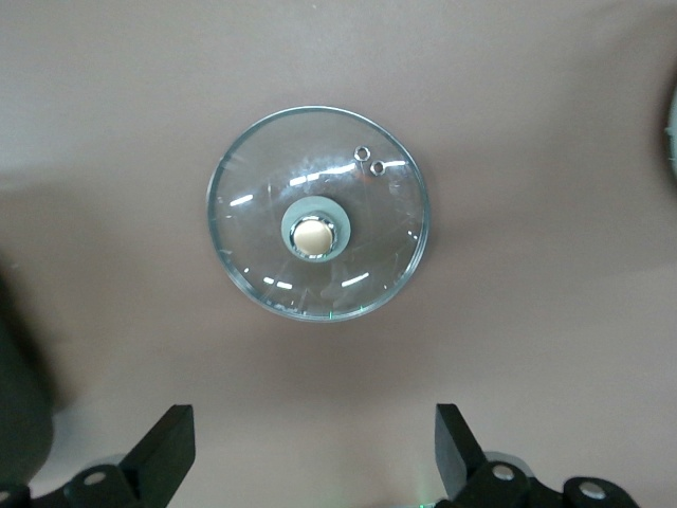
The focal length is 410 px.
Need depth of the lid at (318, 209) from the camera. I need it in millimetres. From where the picture was taken, the lid at (318, 209) is about 407 millimetres away.
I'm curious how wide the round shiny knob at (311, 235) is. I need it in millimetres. The width of the round shiny knob at (311, 235) is 39 millimetres.
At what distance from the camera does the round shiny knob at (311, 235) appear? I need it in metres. The camera is separated from the round shiny knob at (311, 235) by 0.389 metres.
